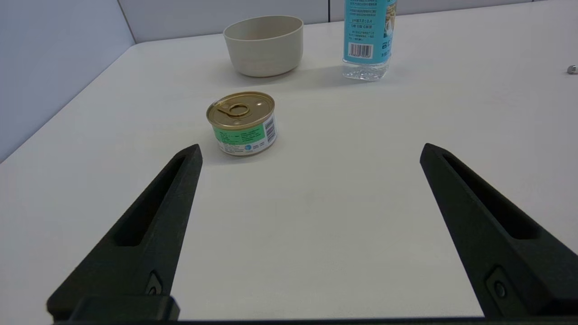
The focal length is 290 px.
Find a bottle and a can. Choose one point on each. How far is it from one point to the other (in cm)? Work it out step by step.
Bottle: pixel (370, 14), depth ≈ 33.1 cm
Can: pixel (240, 114), depth ≈ 28.5 cm
Offset in the image plane ≈ 18.7 cm
Depth offset = 33.1 - 28.5 = 4.6 cm
Straight-line distance = sqrt(offset in the image plane^2 + depth offset^2) = sqrt(18.7^2 + 4.6^2) = 19.3 cm
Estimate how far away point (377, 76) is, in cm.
38.7
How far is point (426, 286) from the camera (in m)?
0.18
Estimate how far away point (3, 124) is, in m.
0.33
